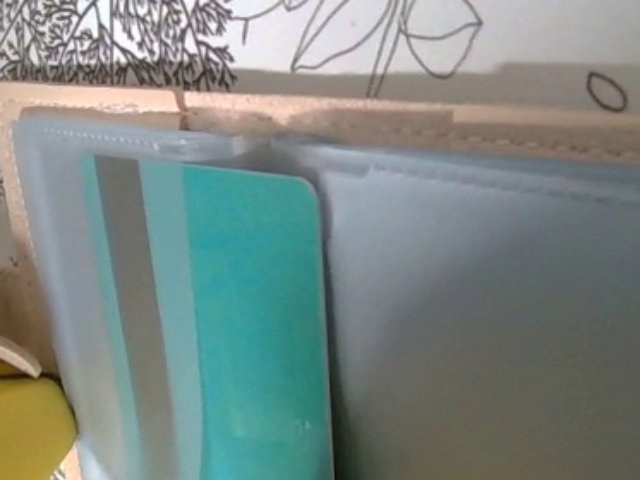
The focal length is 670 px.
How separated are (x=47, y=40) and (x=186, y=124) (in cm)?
3.9

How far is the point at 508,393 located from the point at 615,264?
0.018 m

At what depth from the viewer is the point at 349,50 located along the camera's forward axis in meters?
0.081

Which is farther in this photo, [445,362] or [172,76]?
[172,76]

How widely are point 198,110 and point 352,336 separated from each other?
0.042 meters

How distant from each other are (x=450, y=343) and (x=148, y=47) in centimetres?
6.6

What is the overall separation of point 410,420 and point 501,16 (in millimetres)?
46

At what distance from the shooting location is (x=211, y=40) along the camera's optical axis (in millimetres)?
95

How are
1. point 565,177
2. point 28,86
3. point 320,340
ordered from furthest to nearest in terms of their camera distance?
point 28,86 → point 320,340 → point 565,177

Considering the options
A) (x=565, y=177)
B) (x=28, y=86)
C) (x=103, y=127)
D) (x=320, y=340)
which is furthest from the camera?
(x=28, y=86)

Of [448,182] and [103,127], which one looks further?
[103,127]

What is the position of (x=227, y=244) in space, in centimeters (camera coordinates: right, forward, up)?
(-1.2, 9.1, -0.1)

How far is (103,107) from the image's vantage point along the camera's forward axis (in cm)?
11.5

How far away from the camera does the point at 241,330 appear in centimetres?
9.3

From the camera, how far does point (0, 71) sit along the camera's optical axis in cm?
13.6

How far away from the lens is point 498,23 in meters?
0.069

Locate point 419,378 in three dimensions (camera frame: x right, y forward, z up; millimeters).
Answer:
(12, 77, -16)

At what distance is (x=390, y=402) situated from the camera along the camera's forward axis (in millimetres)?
81

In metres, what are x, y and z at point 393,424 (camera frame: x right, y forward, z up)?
(0.009, 0.081, -0.023)

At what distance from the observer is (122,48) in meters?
0.109

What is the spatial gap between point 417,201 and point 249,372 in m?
0.038

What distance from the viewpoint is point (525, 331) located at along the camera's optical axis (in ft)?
0.221
